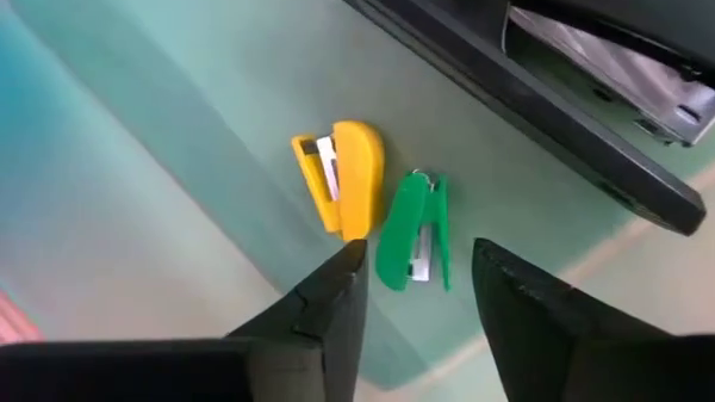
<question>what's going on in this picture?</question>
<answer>a black gripper is over a greenish surface with a small yellow stapler, a small green stapler and a bigger black stapler on it.</answer>
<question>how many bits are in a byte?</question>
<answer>eight bits</answer>
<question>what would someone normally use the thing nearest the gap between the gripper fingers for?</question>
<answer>it's for fastening sheets of paper together.</answer>
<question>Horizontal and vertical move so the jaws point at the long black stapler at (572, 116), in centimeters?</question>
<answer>3.7 to the right and 3.9 up</answer>
